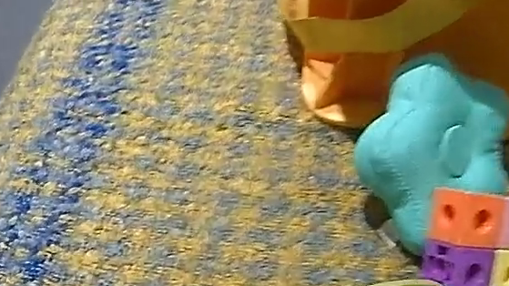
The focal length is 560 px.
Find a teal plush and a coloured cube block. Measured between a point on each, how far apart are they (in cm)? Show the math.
Teal plush: at (440, 130), depth ~ 21.2 cm
Coloured cube block: at (465, 270), depth ~ 19.3 cm
Gap in the image plane ~ 5.2 cm
Depth gap = 21.2 - 19.3 = 1.9 cm
Total distance = sqrt(gap in the image plane**2 + depth gap**2) = sqrt(5.2**2 + 1.9**2) = 5.5 cm
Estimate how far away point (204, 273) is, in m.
0.215
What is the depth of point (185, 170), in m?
0.247
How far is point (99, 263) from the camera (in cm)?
21.5
